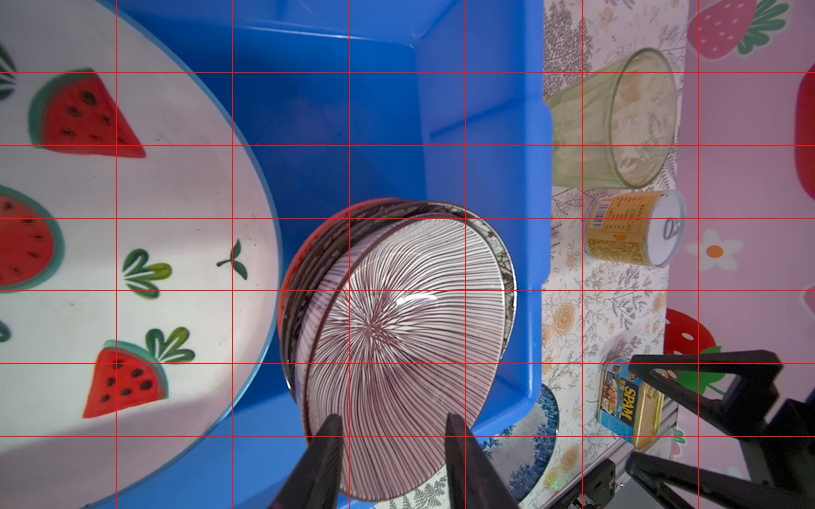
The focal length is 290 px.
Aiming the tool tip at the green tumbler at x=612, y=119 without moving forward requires 6.0 in to the right and 3.3 in up.
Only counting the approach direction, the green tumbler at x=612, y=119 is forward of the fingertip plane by 6.1 in.
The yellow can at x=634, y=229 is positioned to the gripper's right.
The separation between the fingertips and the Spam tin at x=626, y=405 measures 16.9 in.
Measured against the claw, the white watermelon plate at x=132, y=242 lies left.
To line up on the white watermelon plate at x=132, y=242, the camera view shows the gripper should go up.
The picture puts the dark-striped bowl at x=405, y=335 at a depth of 6.3 in.
